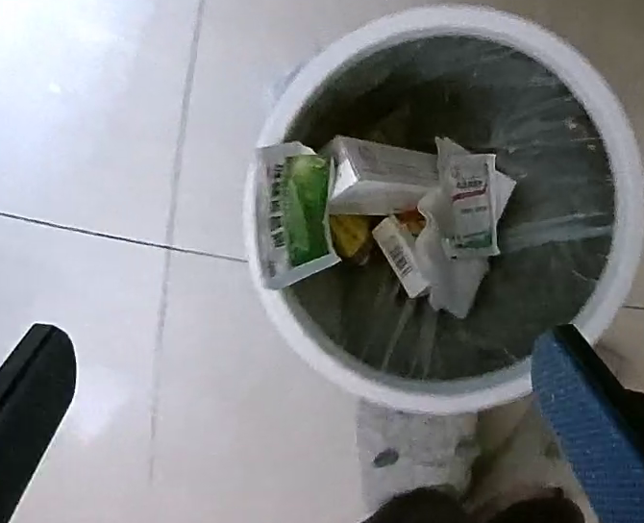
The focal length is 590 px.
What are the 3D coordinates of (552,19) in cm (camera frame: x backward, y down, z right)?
(-52.9, -23.8, 24.0)

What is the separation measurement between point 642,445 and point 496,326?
35.1 centimetres

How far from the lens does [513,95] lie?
14.64 inches

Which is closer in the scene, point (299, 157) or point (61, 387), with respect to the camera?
point (61, 387)

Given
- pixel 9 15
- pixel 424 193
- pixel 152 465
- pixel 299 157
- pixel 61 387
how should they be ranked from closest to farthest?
pixel 61 387 < pixel 299 157 < pixel 424 193 < pixel 9 15 < pixel 152 465

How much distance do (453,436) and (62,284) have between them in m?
0.465

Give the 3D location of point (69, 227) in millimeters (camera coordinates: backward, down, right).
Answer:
(-597, -30, -275)

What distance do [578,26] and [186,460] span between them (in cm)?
64.6

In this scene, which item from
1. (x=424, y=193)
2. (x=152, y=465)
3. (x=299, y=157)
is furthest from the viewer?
(x=152, y=465)

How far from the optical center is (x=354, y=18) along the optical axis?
1.771ft

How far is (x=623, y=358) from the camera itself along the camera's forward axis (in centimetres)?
61.0

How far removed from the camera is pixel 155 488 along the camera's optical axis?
660 mm

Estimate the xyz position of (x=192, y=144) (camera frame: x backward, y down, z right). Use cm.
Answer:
(-57.5, -11.7, -13.1)

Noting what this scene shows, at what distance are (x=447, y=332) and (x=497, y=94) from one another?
17.8cm

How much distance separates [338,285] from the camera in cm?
43.4

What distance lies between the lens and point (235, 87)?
561mm

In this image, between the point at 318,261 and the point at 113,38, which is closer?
the point at 318,261

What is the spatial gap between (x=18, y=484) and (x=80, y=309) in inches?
22.59

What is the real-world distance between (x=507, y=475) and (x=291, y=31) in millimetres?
540

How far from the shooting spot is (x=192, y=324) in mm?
615

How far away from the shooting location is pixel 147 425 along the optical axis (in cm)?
64.2

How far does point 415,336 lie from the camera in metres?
0.434

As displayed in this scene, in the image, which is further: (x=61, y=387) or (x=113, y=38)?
(x=113, y=38)
